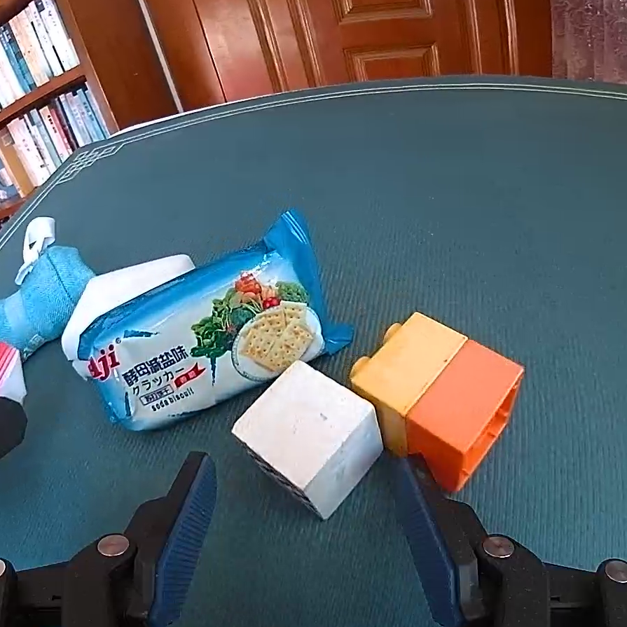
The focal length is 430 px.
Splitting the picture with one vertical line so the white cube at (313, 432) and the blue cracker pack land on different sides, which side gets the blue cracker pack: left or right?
left
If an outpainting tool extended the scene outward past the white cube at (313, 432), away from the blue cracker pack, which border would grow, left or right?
right
